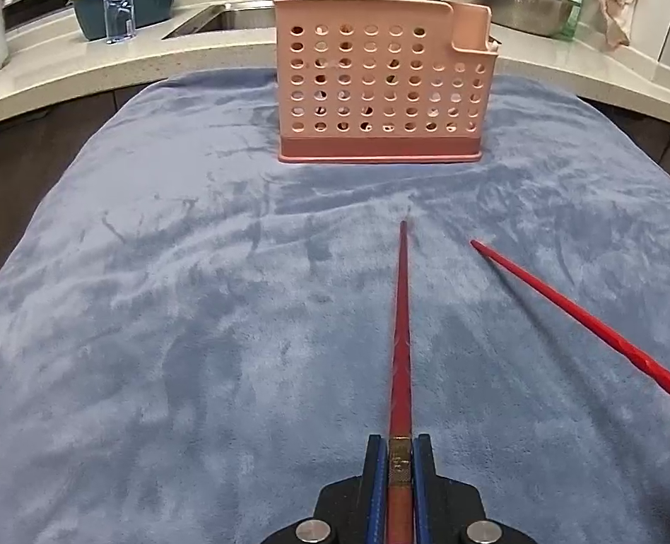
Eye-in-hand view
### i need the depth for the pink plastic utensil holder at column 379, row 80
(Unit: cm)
Maybe 32.7 cm.

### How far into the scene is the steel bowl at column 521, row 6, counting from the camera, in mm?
About 786 mm from the camera.

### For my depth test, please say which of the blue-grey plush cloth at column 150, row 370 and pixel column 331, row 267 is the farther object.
Pixel column 331, row 267 is further away.

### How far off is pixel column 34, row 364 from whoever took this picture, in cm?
Maybe 20.5 cm.

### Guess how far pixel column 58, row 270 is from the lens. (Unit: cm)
Close to 27.0 cm.

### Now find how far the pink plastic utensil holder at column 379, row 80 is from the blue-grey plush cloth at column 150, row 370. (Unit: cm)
Somewhere around 26.8 cm.

